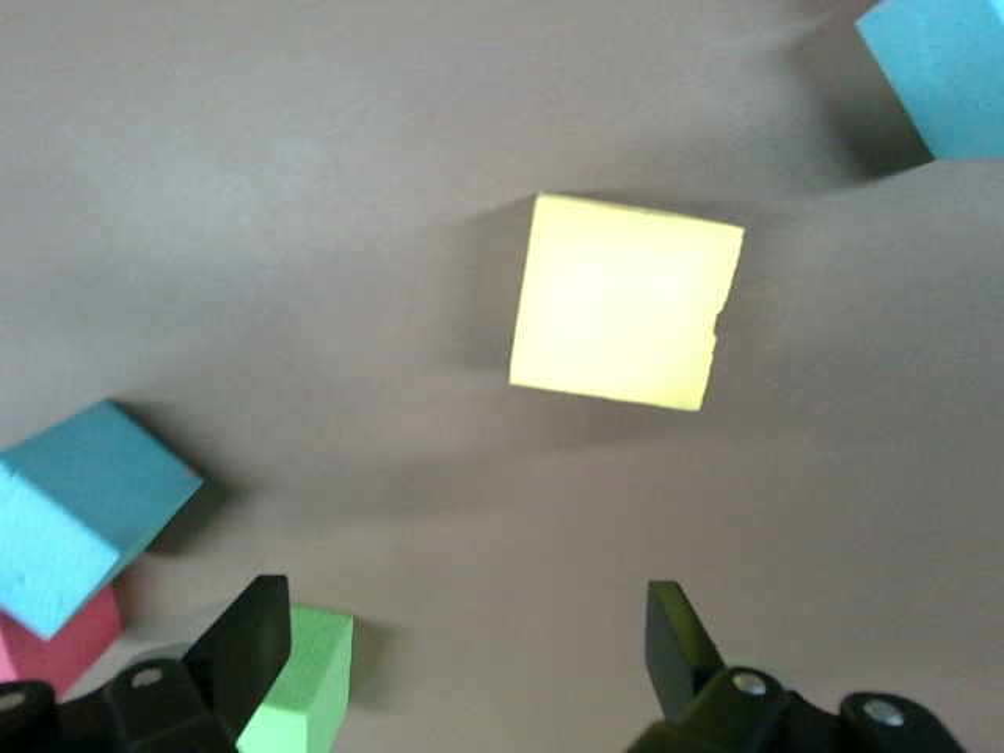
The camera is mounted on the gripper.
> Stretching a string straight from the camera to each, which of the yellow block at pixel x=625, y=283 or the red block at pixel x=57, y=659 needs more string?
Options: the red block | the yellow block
the red block
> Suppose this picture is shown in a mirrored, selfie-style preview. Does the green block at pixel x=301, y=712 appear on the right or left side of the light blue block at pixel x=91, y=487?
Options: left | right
left
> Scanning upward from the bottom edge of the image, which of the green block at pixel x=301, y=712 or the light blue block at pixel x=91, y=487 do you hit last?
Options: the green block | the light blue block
the light blue block
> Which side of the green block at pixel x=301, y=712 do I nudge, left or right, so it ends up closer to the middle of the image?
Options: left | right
left
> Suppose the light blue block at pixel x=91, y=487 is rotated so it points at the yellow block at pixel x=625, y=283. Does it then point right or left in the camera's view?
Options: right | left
right
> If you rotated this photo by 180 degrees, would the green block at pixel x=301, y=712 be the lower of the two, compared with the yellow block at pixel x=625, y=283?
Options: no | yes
no
